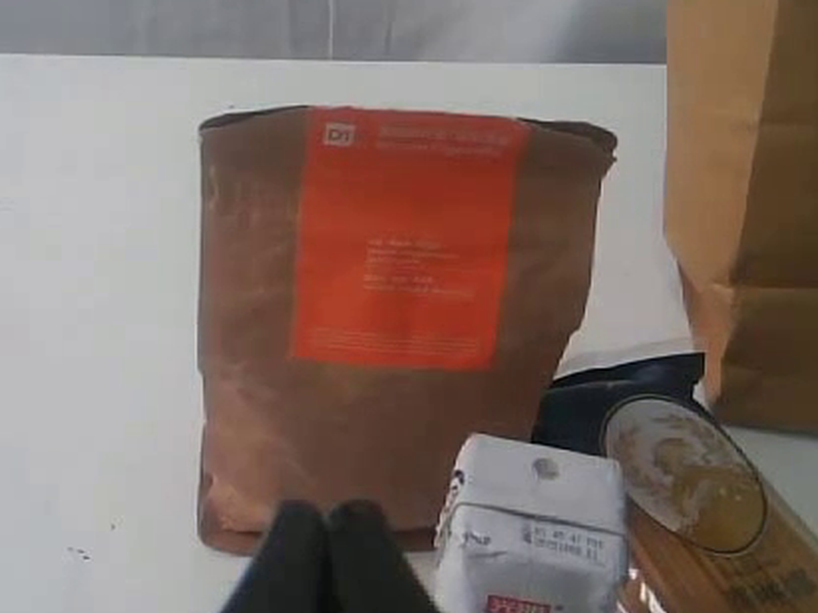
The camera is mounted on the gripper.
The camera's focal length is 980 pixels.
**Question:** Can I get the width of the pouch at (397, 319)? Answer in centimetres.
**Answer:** 12.0 cm

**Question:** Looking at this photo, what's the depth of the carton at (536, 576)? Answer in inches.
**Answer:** 9.9 in

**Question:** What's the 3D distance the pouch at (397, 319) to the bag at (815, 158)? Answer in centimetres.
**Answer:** 17.1 cm

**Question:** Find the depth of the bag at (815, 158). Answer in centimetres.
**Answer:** 35.6 cm

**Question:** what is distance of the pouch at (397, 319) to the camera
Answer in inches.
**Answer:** 12.1 in

